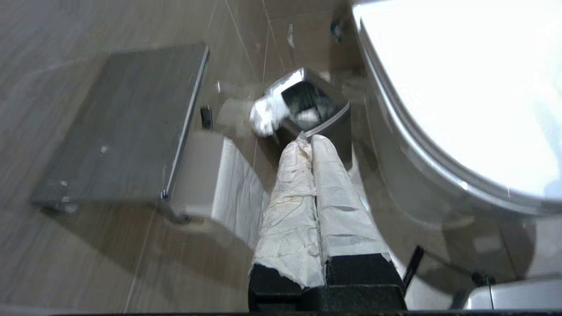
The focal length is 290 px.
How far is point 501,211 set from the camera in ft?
1.36

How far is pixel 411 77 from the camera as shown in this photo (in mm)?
514

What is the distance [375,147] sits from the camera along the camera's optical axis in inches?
38.11

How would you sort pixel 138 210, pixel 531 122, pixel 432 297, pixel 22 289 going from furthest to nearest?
1. pixel 432 297
2. pixel 531 122
3. pixel 138 210
4. pixel 22 289

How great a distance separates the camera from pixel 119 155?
0.721 ft

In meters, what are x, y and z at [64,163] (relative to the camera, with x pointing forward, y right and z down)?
(0.226, -0.170, 0.002)

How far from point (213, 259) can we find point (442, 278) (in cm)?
57.5

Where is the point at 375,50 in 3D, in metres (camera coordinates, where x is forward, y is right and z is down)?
(0.572, 0.195, -0.224)

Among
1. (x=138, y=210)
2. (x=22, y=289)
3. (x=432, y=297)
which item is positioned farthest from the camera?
(x=432, y=297)

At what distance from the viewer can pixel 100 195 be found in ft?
0.67

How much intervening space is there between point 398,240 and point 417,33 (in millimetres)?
517

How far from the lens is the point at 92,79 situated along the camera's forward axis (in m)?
0.27

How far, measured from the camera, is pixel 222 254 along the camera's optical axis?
1.676ft

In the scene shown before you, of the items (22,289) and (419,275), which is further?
(419,275)

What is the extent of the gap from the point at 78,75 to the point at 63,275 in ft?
0.56

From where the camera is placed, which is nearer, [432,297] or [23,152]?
[23,152]

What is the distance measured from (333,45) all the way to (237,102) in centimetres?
64.5

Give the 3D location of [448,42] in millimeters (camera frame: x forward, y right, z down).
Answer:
(533, 321, -225)

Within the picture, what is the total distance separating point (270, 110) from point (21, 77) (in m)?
0.58

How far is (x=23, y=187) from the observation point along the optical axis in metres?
0.20

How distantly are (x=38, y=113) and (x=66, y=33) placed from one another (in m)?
0.08

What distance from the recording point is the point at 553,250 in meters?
0.68

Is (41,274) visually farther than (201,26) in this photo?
No
